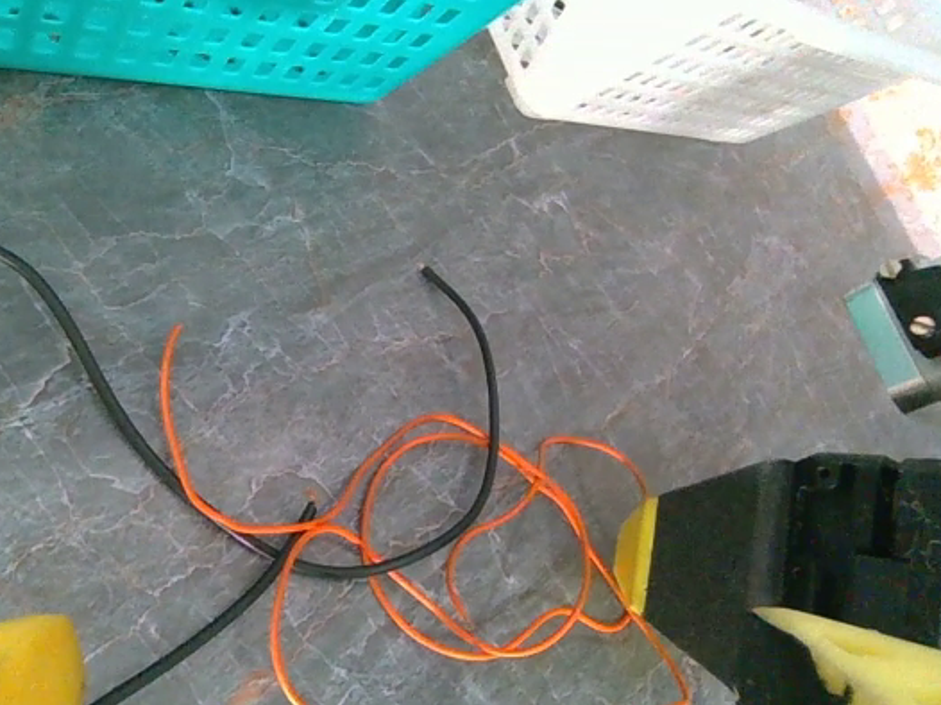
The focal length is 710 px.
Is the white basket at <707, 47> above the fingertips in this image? yes
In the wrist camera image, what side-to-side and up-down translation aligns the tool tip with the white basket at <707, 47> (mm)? right 112; up 73
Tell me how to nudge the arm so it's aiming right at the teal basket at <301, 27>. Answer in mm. left 30; up 78
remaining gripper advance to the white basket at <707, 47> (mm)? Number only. 221
